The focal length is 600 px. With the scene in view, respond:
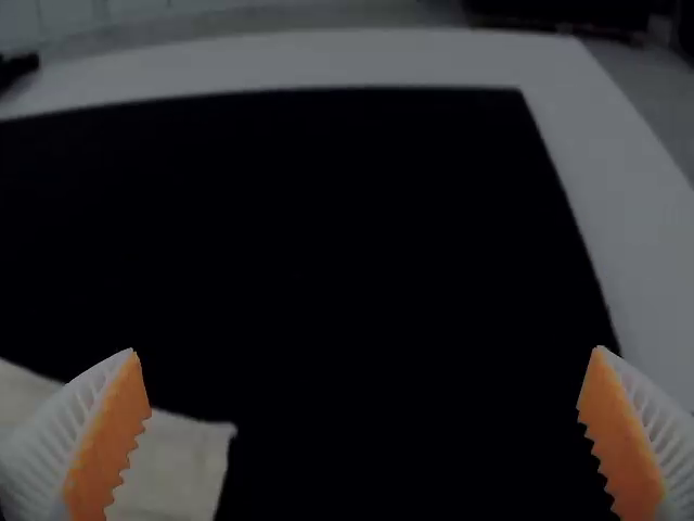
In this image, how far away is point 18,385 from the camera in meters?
0.40

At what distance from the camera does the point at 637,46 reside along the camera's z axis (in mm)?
2797

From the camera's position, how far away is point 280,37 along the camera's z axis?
0.96 meters

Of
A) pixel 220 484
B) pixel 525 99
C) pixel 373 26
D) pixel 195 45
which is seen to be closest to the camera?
pixel 220 484

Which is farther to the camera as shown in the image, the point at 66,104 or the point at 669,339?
the point at 66,104

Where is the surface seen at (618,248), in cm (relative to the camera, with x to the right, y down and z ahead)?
(24.8, -2.2, 51.5)

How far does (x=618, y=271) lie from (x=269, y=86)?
1.741ft

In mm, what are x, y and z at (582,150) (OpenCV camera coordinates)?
(268, -142, 646)

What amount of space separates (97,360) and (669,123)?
2381mm

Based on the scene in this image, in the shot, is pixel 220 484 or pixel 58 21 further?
pixel 58 21

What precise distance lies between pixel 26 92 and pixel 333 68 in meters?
0.58

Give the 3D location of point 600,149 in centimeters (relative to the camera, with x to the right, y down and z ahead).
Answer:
(29.3, -14.6, 64.9)

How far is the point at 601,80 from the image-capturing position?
80.6 cm

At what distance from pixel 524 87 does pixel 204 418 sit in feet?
2.07

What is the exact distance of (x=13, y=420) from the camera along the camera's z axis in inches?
14.47

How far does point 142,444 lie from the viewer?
0.37 metres

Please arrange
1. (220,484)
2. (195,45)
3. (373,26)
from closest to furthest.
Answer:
(220,484) < (195,45) < (373,26)

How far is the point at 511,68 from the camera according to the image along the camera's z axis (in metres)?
0.83

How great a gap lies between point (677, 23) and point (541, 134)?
9.979 ft

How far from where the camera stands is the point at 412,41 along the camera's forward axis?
0.91 meters

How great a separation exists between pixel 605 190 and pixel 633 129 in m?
0.17

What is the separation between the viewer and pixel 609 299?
1.529 feet
